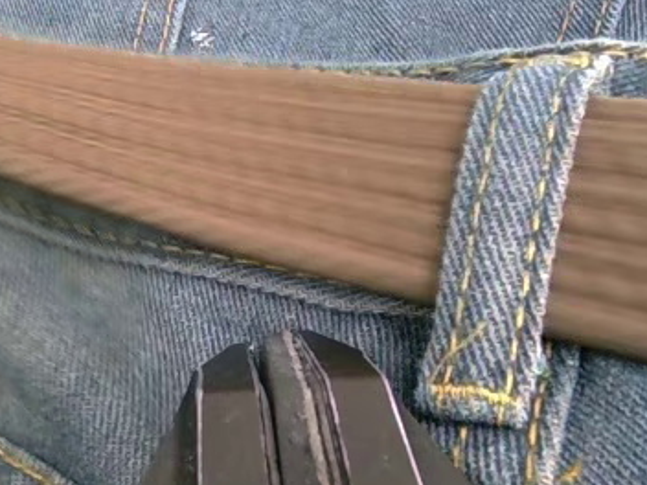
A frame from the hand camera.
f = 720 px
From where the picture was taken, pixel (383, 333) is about 10 centimetres away.
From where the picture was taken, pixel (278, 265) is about 10 centimetres away.
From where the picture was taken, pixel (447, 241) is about 9 centimetres away.
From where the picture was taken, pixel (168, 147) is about 11 centimetres away.
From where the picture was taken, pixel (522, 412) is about 8 centimetres away.
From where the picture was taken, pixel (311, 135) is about 11 centimetres away.
